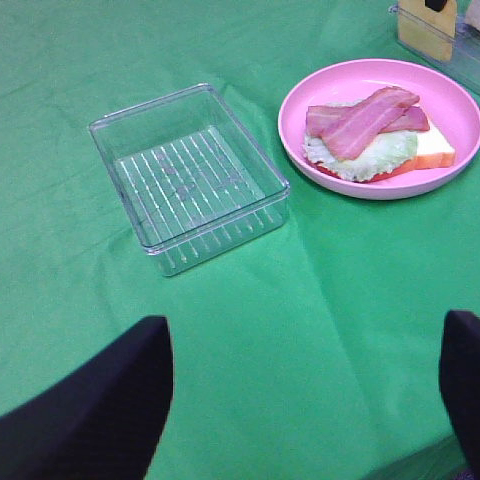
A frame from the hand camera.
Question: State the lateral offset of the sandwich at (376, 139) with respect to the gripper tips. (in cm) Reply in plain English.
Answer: Roughly 7.9 cm to the right for the sandwich at (376, 139).

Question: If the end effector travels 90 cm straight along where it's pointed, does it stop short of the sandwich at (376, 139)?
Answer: Nope

